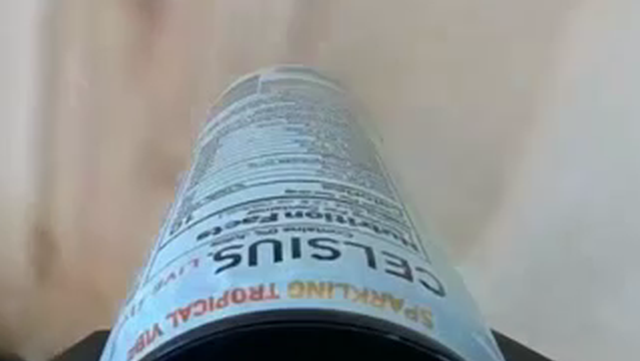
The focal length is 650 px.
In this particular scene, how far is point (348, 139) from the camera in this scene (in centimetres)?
14.0

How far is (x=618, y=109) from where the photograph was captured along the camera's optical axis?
0.234 metres

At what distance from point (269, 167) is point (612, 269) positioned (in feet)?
0.603

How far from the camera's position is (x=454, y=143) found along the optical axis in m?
0.239

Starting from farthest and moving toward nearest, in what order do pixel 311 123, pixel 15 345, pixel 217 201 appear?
pixel 15 345 > pixel 311 123 > pixel 217 201

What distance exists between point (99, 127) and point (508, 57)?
147 millimetres

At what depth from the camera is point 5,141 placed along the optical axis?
0.802 ft

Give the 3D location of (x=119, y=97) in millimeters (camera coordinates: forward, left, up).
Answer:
(238, 75, 31)

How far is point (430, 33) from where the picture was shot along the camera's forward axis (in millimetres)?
229

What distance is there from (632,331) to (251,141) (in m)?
0.194

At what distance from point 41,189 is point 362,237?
0.200 m

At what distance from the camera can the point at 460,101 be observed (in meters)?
0.235

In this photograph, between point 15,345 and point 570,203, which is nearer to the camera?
point 570,203

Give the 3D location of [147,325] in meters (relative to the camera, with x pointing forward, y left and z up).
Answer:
(0.076, 0.021, -0.018)

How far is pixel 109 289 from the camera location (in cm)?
26.1

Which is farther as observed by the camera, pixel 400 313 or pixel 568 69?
pixel 568 69

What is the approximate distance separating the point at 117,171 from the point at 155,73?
4.1 cm

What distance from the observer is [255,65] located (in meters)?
0.233

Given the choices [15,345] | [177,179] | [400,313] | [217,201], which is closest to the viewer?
[400,313]

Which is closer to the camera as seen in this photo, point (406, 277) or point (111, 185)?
point (406, 277)

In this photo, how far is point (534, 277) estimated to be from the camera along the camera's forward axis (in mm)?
252

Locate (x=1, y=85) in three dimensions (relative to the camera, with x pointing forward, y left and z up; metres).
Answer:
(0.238, 0.121, 0.037)

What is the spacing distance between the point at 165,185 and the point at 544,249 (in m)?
0.143
